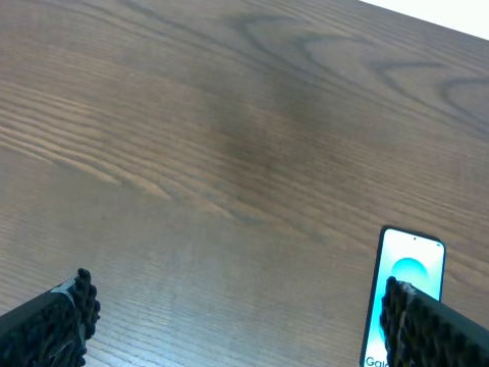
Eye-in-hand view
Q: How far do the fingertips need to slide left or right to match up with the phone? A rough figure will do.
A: right: 189 millimetres
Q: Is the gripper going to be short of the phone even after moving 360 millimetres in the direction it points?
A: nope
